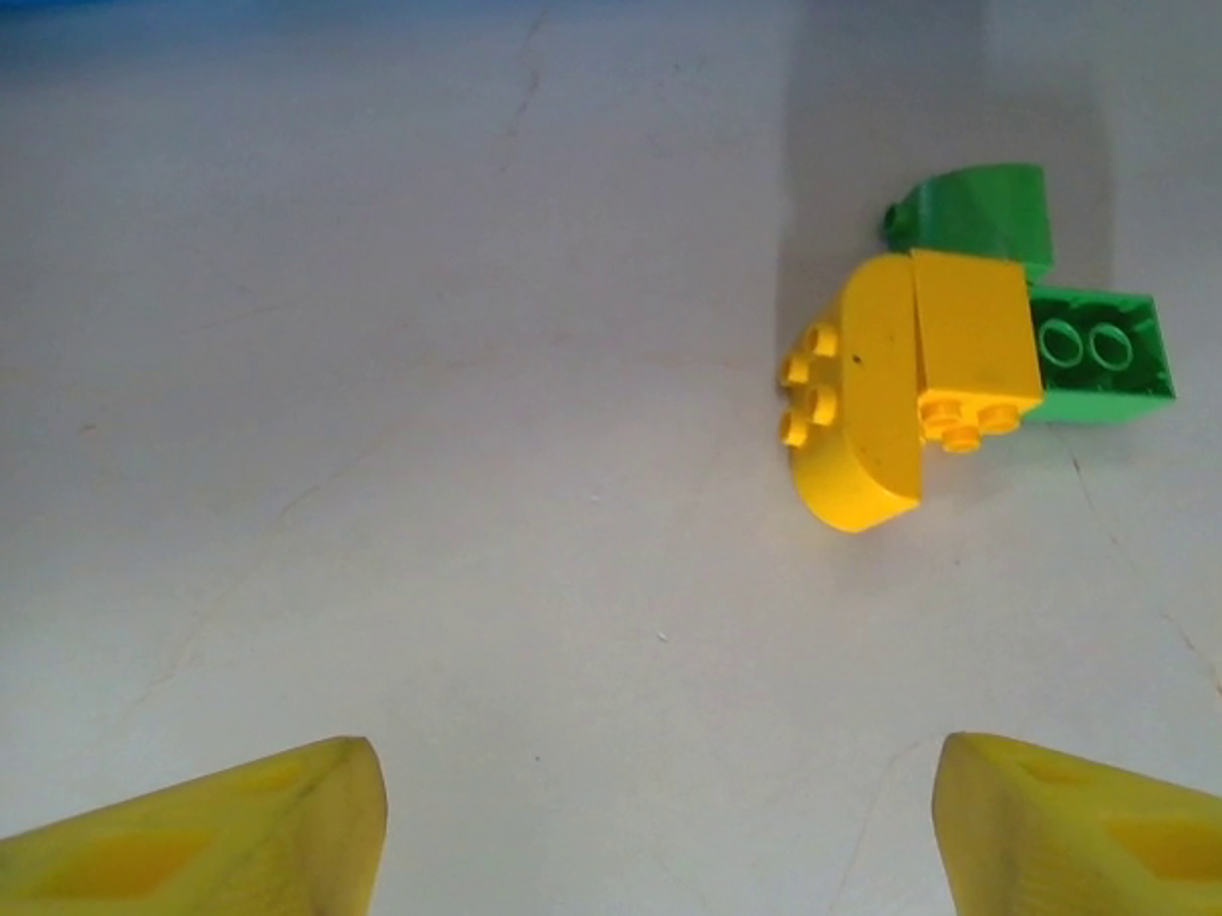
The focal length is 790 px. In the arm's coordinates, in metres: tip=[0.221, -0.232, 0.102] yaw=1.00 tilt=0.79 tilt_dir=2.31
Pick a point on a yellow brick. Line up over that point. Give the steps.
Yellow brick: at (977, 353)
Where the gripper would land: (559, 760)
Gap right in the picture ≈ 0.095 m
Gap up in the picture ≈ 0.092 m
Picture right, in the arm's axes = (cos(yaw), sin(yaw)) = (cos(1.00), sin(1.00)) = (0.540, 0.841)
Picture up, in the arm's axes = (-sin(yaw), cos(yaw)) = (-0.841, 0.540)
Move = gap right * picture right + gap up * picture up = 0.095 * (0.540, 0.841) + 0.092 * (-0.841, 0.540) = (-0.026, 0.130) m
New position = tip + move = (0.221, -0.232) + (-0.026, 0.130) = (0.195, -0.102) m
Distance to move = sqrt((-0.026)^2 + 0.130^2) = 0.133 m
Lined up to begin with (within 0.02 m)? 0.133 >= 0.02, so no
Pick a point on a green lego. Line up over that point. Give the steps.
Green lego: at (987, 210)
Where the gripper would land: (559, 760)
Gap right in the picture ≈ 0.107 m
Gap up in the picture ≈ 0.135 m
Picture right, in the arm's axes = (cos(yaw), sin(yaw)) = (cos(1.00), sin(1.00)) = (0.540, 0.841)
Picture up, in the arm's axes = (-sin(yaw), cos(yaw)) = (-0.841, 0.540)
Move = gap right * picture right + gap up * picture up = 0.107 * (0.540, 0.841) + 0.135 * (-0.841, 0.540) = (-0.056, 0.163) m
New position = tip + move = (0.221, -0.232) + (-0.056, 0.163) = (0.165, -0.069) m
Distance to move = sqrt((-0.056)^2 + 0.163^2) = 0.172 m
Lined up to begin with (within 0.02 m)? 0.172 >= 0.02, so no
